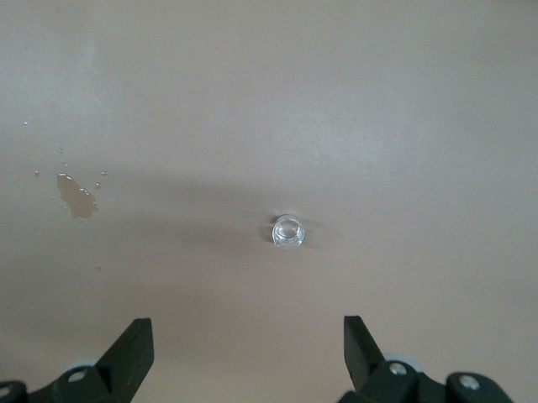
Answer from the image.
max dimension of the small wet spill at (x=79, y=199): 3.5 inches
